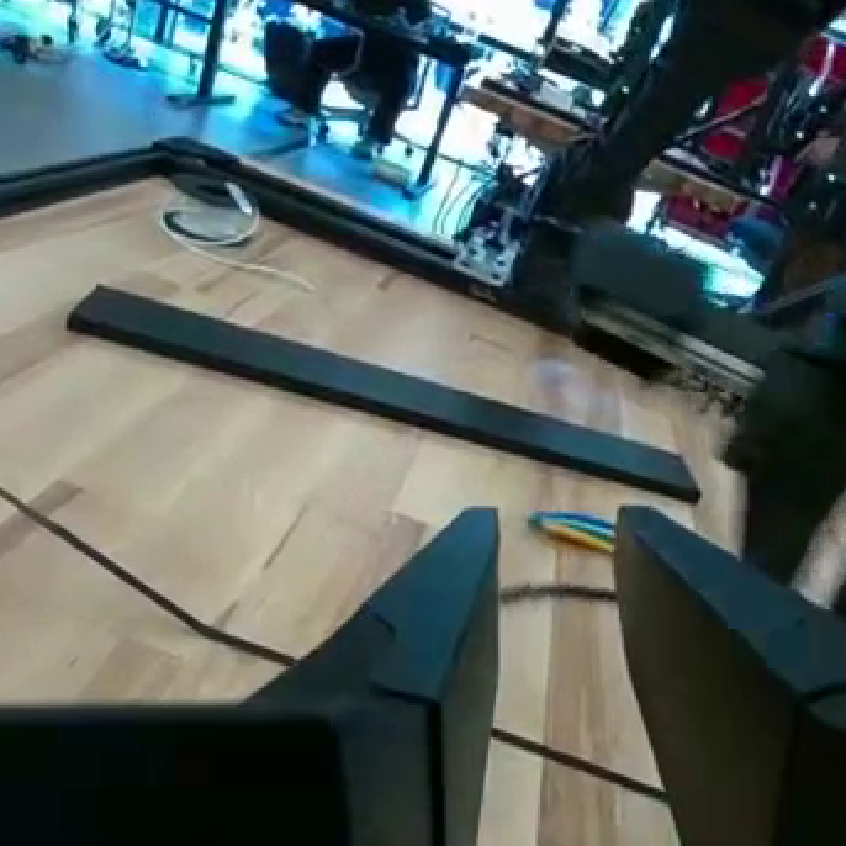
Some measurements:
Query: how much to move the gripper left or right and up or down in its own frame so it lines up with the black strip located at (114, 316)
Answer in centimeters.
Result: Move 22.7 cm to the left and 4.8 cm down.
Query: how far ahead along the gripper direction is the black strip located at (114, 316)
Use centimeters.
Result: Roughly 34.3 cm.
